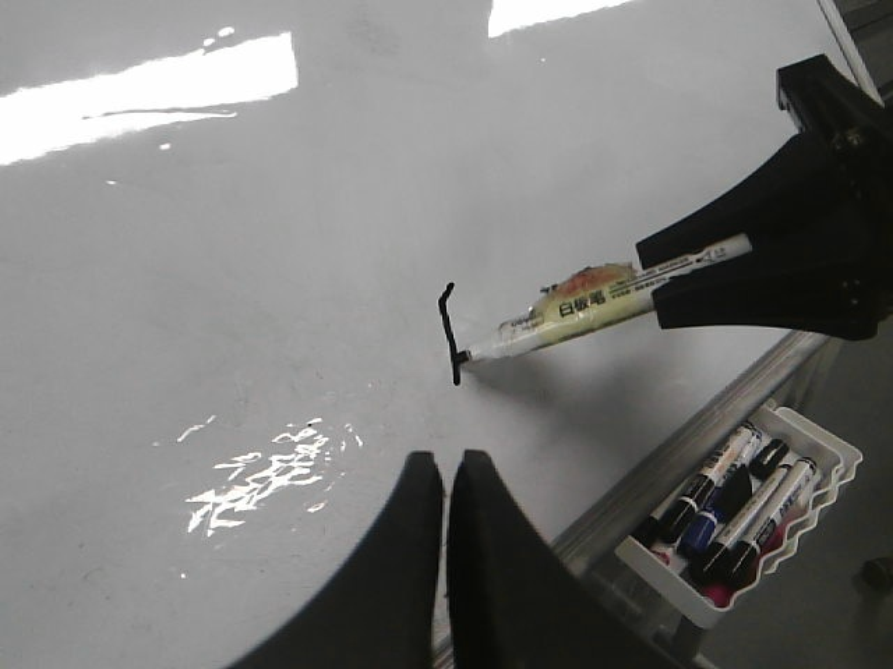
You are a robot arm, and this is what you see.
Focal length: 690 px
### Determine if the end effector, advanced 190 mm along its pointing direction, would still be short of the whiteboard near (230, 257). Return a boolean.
false

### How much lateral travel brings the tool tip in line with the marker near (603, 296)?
right: 60 mm

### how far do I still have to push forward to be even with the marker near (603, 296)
about 139 mm

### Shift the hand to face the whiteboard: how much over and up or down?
left: 71 mm, up: 6 mm

